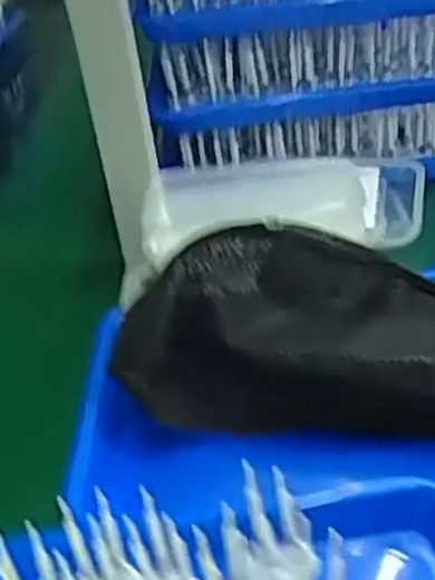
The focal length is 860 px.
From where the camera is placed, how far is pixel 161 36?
0.808 meters

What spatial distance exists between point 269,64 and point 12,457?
0.474 m

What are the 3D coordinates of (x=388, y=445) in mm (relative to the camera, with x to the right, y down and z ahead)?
(109, 99, 536)

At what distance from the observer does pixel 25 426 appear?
2.926 ft

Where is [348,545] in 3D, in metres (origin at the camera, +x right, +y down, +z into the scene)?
(0.071, 0.138, 0.450)

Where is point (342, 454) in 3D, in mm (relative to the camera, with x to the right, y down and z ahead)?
(81, 106, 545)

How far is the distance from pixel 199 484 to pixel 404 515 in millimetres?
163

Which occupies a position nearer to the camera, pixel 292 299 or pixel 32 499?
pixel 292 299

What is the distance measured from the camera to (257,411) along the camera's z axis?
548 mm

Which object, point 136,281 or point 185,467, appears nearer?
point 185,467

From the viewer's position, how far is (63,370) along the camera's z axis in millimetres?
861

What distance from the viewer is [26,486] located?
2.962 feet

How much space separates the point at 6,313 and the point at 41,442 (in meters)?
0.139

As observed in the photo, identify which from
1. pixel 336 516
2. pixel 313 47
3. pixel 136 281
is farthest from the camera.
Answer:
pixel 313 47

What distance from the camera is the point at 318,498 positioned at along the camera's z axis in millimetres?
454

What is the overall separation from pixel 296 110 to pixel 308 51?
0.267ft

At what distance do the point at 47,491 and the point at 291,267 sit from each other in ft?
1.531

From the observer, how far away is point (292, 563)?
1.467 ft

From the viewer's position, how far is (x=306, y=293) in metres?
0.570

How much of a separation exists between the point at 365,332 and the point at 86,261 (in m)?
0.368

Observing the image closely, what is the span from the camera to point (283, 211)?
29.17 inches

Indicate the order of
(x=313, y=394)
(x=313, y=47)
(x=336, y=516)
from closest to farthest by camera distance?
(x=336, y=516), (x=313, y=394), (x=313, y=47)

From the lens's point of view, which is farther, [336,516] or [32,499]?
[32,499]
